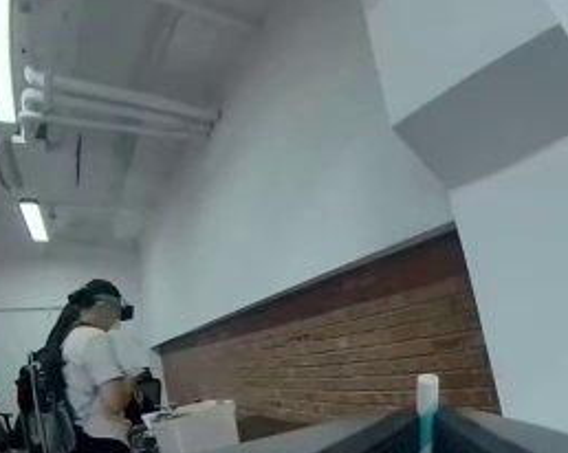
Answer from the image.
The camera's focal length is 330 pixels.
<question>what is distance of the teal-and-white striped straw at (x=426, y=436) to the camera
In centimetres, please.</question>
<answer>8.7 centimetres</answer>
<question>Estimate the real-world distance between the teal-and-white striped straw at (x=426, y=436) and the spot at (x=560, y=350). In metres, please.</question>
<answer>0.608 metres</answer>
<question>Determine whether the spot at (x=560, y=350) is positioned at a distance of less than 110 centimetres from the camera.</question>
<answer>yes</answer>
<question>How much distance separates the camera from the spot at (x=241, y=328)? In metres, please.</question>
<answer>2.260 metres</answer>
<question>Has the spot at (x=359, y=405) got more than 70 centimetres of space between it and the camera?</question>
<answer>yes</answer>
